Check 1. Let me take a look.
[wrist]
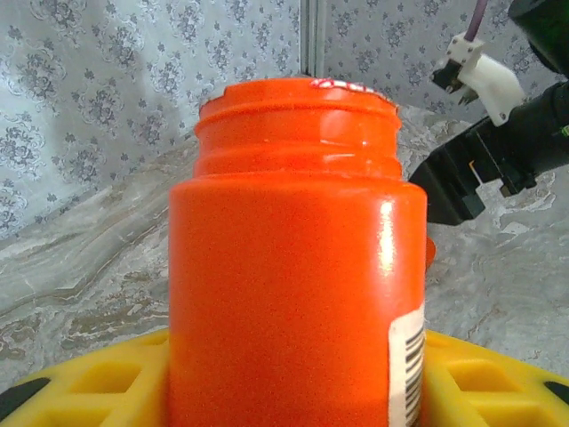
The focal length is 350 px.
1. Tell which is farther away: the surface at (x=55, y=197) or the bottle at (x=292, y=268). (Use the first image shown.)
the surface at (x=55, y=197)
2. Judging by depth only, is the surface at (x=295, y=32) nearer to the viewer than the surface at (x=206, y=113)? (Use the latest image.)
no
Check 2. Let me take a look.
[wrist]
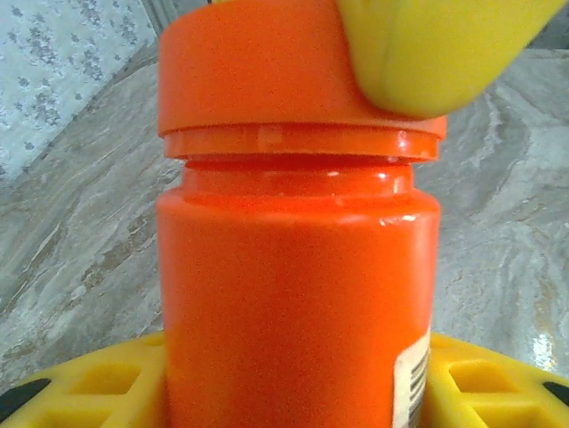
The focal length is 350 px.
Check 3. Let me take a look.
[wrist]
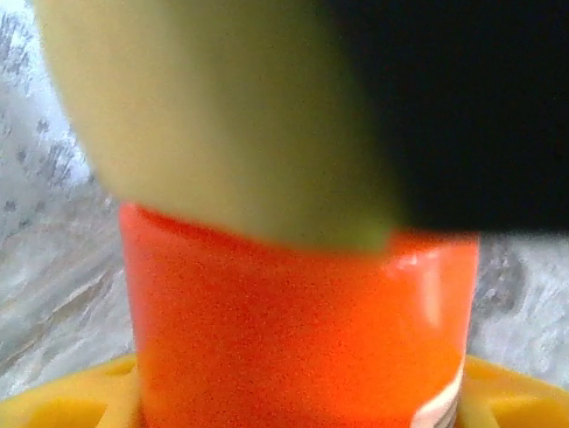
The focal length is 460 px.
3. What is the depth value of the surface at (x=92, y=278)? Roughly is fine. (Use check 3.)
42 centimetres
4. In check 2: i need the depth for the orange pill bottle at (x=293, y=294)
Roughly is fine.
5 centimetres
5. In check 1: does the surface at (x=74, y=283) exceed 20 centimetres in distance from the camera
yes
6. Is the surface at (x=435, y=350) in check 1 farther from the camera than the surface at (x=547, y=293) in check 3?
no
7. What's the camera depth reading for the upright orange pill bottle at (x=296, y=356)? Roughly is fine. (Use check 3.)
5 centimetres
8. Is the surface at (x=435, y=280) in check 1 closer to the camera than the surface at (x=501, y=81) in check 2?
yes
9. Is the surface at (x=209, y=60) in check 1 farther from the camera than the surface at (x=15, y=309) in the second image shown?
yes
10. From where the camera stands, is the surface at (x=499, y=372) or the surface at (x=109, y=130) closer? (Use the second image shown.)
the surface at (x=499, y=372)
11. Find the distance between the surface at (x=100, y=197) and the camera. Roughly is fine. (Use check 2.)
44 centimetres
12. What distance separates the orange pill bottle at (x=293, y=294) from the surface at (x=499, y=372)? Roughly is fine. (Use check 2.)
5 centimetres
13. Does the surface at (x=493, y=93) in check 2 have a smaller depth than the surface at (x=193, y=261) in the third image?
no
